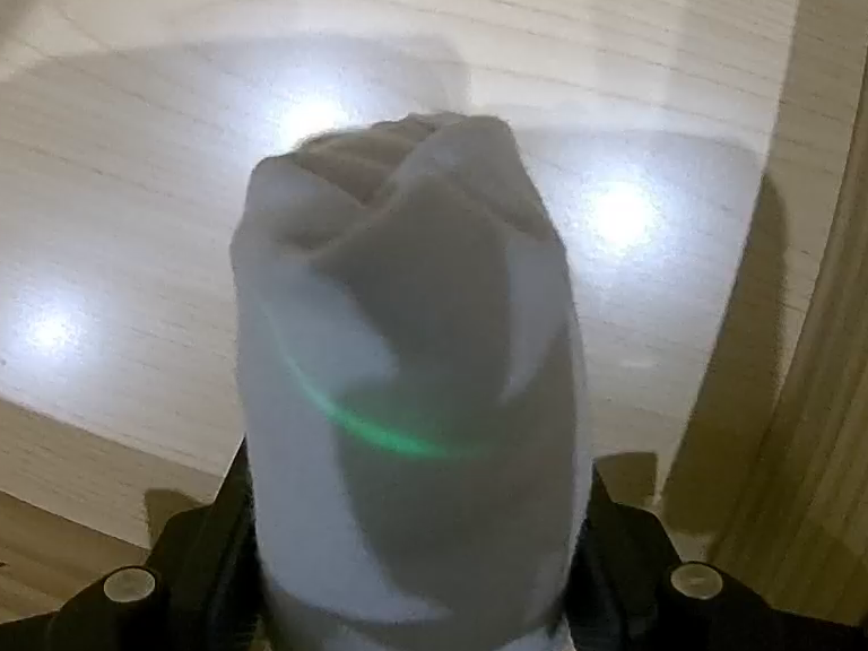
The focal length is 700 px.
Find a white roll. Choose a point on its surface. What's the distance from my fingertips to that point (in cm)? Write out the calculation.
Where the fingertips would meet: pixel (421, 465), depth ≈ 12.9 cm
White roll: pixel (407, 365), depth ≈ 7.7 cm
Forward = object depth − fingertip depth = 7.7 − 12.9 = -5.2 cm
Right of the fingertips ≈ -0.2 cm
Down from the fingertips ≈ -2.6 cm
Straight-line distance = √(forward² + right² + down²) = √((-5.2)² + (-0.2)² + (-2.6)²) = 5.8 cm
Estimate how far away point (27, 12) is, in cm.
11.8
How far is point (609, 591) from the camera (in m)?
0.078
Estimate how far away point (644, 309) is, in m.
0.125
